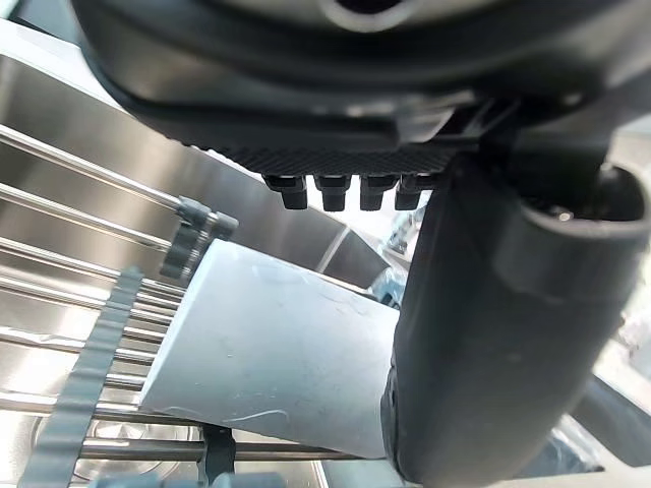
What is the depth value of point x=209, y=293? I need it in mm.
101 millimetres from the camera.
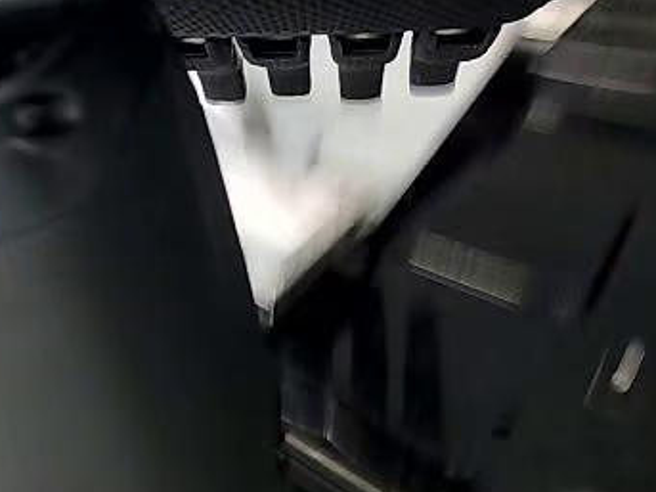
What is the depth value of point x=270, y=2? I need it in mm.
68 millimetres from the camera.
